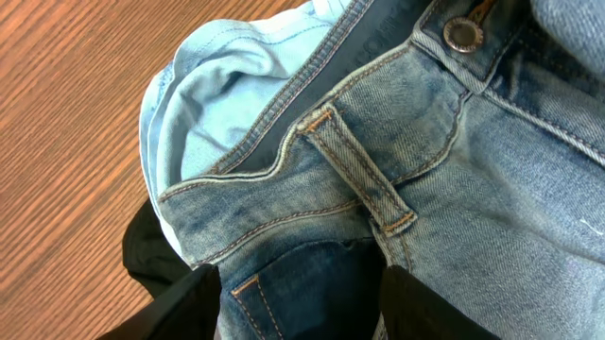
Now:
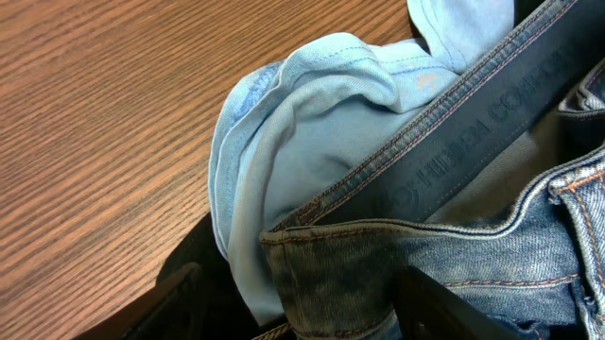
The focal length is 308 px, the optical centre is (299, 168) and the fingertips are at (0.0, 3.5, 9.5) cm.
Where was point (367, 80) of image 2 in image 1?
[244, 57]
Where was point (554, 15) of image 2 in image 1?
out of view
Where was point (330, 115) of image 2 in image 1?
[228, 92]
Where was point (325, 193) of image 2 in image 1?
[222, 159]
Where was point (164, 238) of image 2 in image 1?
[129, 212]
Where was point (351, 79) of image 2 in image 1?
[227, 60]
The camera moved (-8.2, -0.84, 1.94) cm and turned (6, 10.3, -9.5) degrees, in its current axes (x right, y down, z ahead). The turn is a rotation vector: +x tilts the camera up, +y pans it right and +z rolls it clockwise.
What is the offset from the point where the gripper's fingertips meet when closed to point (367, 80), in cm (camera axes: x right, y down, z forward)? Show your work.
Same point in image 1: (244, 57)
Lens distortion: small
With the camera's turn undone = (244, 57) rotated by (-6, -10.3, 9.5) degrees = (205, 76)
Parallax in x = 205 - 367 = -162 px
Pixels from centre = 205 - 299 = -94 px
Depth = (focal length * move right - pixels from centre * move ahead) / parallax = (308 * (-8.2) - (-94) * 1.94) / (-162) = (-2525.6 - (-182.36)) / (-162) = -2343.24 / (-162) = 14.5 cm
Right of the camera = (x - centre x) * depth / focal length = (367 - 299) * 14.5 / 308 = 3.2 cm
Down from the camera = (y - centre y) * depth / focal length = (80 - 168) * 14.5 / 308 = -4.1 cm
Offset = (right, down, depth) - fingertips = (3.2, -4.1, 14.5) - (0.0, 3.5, 9.5) = (3.2, -7.6, 5.0) cm
Would the fingertips close on that exact spot? no
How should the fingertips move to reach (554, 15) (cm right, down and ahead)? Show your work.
Same point in image 1: out of view, so can't triangulate
Estimated depth ~ 14.1 cm
Right of the camera ~ 11.8 cm
Down from the camera ~ -7.1 cm
Offset = (right, down, depth) - fingertips = (11.8, -7.1, 14.1) - (0.0, 3.5, 9.5) = (11.8, -10.6, 4.6) cm
Would the fingertips close on that exact spot? no
